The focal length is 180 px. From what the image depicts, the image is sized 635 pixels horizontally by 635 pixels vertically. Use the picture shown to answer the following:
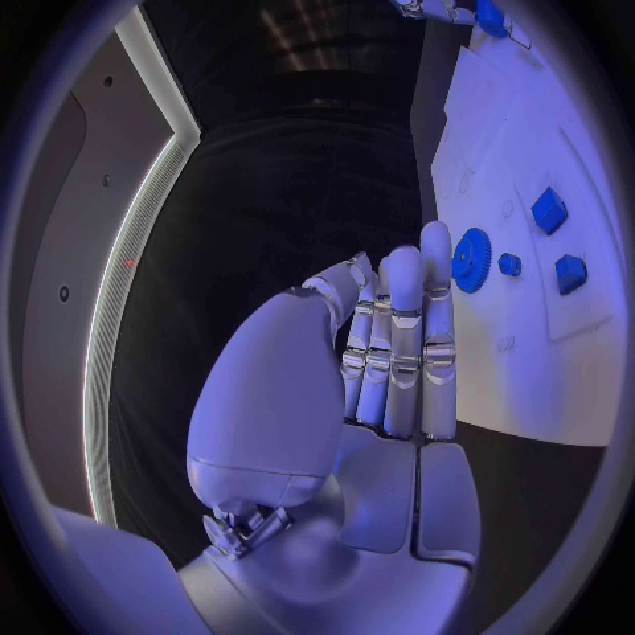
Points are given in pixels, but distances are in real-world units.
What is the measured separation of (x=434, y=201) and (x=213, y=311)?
2.501 feet

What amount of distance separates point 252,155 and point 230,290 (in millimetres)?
660

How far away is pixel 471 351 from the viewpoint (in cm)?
15.5

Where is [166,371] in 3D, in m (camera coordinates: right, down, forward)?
(-0.714, 0.199, 0.636)

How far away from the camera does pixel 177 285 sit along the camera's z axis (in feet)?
2.32

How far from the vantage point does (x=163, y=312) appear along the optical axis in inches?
27.40

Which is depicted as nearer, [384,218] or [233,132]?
[384,218]

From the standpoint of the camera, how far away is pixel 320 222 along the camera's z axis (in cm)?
66.6

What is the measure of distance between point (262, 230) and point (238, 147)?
63.2cm

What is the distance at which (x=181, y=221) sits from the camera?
799 millimetres

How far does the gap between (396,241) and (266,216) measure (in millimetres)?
533

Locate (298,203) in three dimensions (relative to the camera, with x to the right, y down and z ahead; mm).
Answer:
(-92, -386, 696)

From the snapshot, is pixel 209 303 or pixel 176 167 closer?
pixel 209 303

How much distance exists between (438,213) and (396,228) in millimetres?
399

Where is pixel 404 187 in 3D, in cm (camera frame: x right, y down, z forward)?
(36.5, -45.4, 65.4)

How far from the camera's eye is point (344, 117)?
30.96 inches

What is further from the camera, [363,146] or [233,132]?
[233,132]

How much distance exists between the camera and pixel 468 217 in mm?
165

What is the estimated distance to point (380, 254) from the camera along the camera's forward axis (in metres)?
0.61

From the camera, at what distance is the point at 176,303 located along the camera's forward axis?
688 millimetres

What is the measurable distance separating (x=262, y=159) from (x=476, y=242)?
100.5 cm
